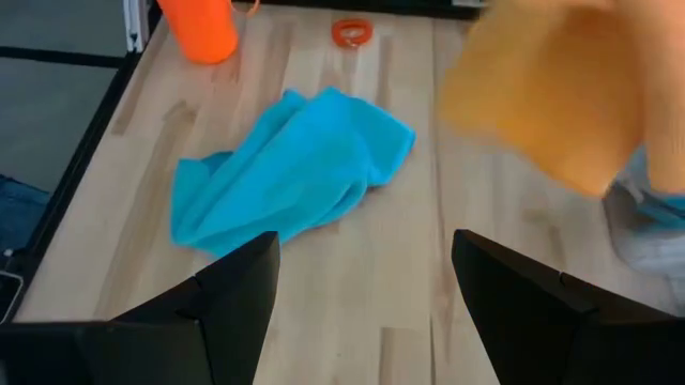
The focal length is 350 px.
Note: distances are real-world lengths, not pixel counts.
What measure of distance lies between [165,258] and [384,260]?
0.206 meters

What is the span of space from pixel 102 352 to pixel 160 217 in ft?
1.124

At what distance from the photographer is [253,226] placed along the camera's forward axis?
0.309 meters

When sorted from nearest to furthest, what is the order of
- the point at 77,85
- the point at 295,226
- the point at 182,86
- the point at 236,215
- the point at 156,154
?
the point at 236,215 < the point at 295,226 < the point at 156,154 < the point at 182,86 < the point at 77,85

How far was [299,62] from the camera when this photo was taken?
44.1 centimetres

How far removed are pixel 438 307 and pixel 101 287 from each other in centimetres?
30.5

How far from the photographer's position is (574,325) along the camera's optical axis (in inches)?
2.33

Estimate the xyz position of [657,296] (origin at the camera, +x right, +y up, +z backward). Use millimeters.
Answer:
(292, -99, -317)

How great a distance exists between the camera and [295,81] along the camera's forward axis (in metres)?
0.426

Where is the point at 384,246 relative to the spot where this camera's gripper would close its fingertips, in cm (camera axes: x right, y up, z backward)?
(3.1, -3.6, -22.6)

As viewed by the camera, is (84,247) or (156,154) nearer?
(84,247)

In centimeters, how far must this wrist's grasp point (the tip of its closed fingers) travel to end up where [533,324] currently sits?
4.9

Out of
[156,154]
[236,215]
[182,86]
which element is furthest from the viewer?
[182,86]

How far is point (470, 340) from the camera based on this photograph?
11.75 inches

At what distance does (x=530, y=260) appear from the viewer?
0.269 feet

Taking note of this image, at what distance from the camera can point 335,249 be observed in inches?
13.08

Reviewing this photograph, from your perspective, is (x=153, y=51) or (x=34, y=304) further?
(x=153, y=51)

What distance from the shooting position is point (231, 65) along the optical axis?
43.6 cm

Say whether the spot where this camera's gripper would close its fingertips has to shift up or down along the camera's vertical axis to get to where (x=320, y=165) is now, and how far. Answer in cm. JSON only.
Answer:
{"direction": "up", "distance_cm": 4.1}

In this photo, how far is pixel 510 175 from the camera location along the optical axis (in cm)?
37.2

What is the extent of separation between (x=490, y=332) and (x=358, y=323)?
23.3 cm

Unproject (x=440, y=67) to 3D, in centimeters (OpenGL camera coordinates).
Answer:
(12.6, 15.5, -44.1)

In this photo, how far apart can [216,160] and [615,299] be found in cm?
34.6

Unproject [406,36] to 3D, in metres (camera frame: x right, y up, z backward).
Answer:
(0.087, 0.206, -0.466)

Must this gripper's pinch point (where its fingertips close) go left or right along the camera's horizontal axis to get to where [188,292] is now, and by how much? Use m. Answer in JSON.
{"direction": "left", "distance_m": 0.040}

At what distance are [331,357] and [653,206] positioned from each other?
31.0 cm
